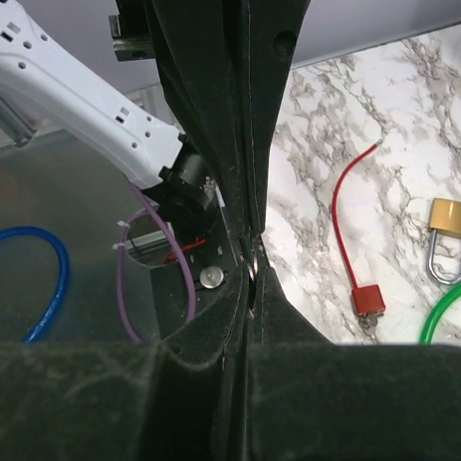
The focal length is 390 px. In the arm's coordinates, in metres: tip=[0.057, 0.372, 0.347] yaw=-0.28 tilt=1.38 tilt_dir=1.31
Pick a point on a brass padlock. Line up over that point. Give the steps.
Brass padlock: at (452, 222)
Where the gripper would land: (290, 385)
Offset right in the image ≈ 0.212 m
Offset up in the image ≈ 0.186 m
Image right, in the arm's axes = (cos(yaw), sin(yaw)) = (cos(-0.28), sin(-0.28)) = (0.961, -0.276)
Image up, in the arm's axes = (-sin(yaw), cos(yaw)) = (0.276, 0.961)
Move = offset right × image right + offset up × image up = 0.212 × (0.961, -0.276) + 0.186 × (0.276, 0.961) = (0.255, 0.120) m
New position = tip + move = (0.057, 0.372) + (0.255, 0.120) = (0.312, 0.492) m
Length of the move = √(0.255² + 0.120²) = 0.282 m
Lined up before the move (within 0.02 m)? 0.282 ≥ 0.02, so no
